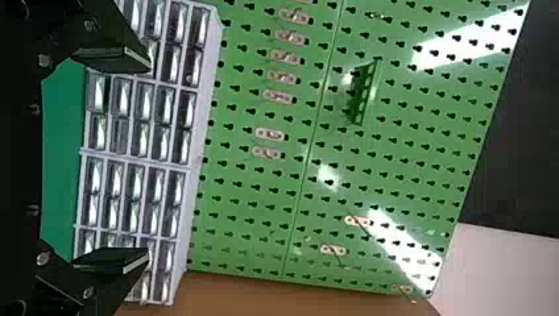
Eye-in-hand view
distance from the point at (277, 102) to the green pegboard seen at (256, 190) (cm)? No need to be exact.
I get 24 centimeters.
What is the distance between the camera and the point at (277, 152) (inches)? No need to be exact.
Estimated at 30 inches.
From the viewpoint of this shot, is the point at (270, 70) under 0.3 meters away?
no
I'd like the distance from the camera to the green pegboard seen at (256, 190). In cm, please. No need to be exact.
It's about 77 centimeters away.
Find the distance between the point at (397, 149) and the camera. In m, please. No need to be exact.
0.78 meters, roughly.
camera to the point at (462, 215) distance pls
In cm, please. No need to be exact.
It's about 90 centimeters away.
